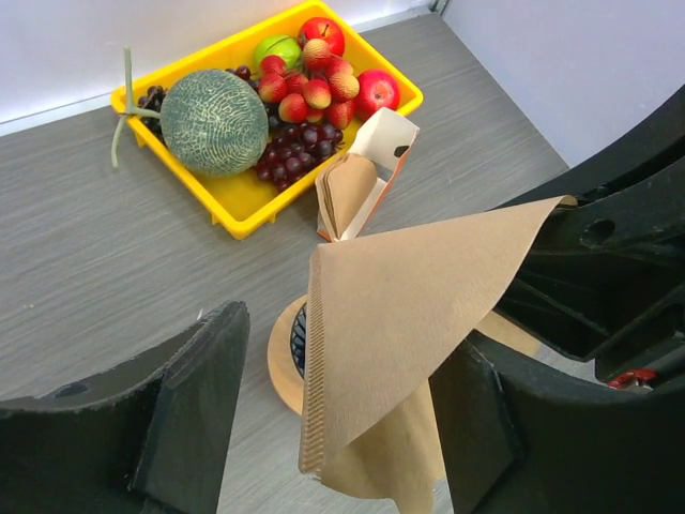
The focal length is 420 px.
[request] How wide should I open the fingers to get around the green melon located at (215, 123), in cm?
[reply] approx. 11.5 centimetres
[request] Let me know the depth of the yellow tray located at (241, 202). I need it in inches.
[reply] approx. 22.1 inches
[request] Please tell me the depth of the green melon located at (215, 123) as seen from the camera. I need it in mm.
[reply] approx. 440 millimetres
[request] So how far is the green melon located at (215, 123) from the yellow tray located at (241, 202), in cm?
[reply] approx. 13.9 centimetres
